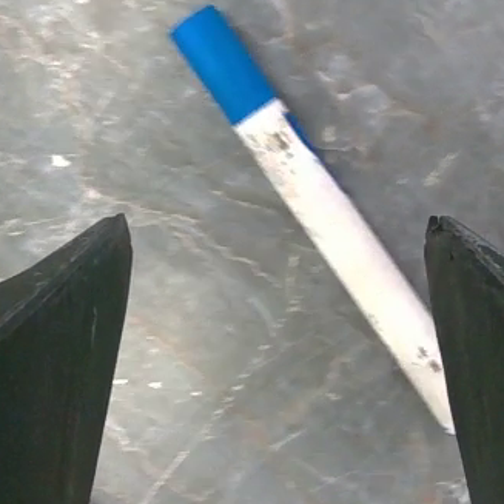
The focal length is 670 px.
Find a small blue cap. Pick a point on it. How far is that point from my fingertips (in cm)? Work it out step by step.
Where the fingertips would meet: pixel (277, 230), depth ≈ 15.0 cm
Small blue cap: pixel (208, 43), depth ≈ 17.6 cm
Forward = object depth - fingertip depth = 17.6 - 15.0 = 2.6 cm
Right of the fingertips ≈ -1.9 cm
Down from the fingertips ≈ -4.6 cm
Straight-line distance = √(forward² + right² + down²) = √(2.6² + (-1.9)² + (-4.6)²) = 5.6 cm
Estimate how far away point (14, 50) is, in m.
0.190
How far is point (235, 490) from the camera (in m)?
0.203
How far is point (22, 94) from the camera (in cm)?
19.1
